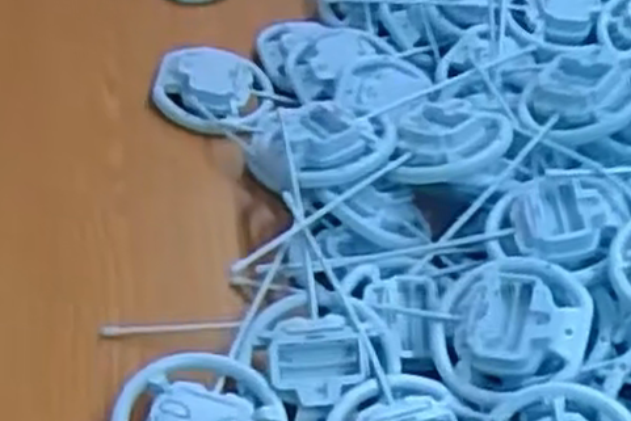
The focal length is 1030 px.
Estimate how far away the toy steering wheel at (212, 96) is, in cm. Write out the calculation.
Endpoints: (150, 92), (274, 92)
Physical size ≈ 10.3 cm
Apparent size = 274 - 150 = 124 px
Depth = focal length · physical size / apparent size = 1030 · 10.3 / 124 = 85.6 cm
